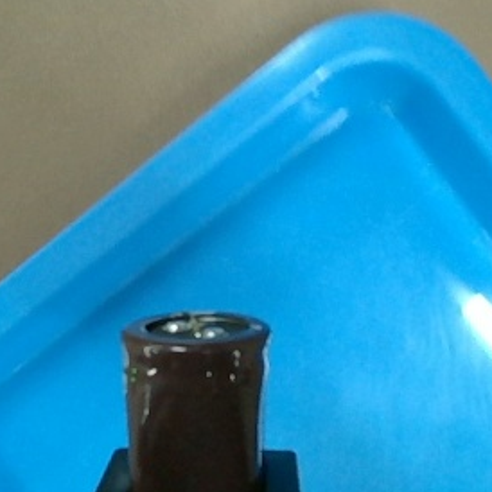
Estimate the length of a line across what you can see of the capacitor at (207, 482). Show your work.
True size ≈ 2.5 cm
Edges: (131, 482), (261, 482)
Size in the image = 261 - 131 = 130 px
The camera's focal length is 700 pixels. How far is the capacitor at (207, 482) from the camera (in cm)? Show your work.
Distance = focal length · true size / size in the image = 700 · 2.5 / 130 = 13.5 cm
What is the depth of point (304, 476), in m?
0.244
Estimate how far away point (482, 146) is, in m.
0.201
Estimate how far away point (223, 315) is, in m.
0.147
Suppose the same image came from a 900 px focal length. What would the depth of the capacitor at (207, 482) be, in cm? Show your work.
Distance = focal length · true size / size in the image = 900 · 2.5 / 130 = 17.3 cm
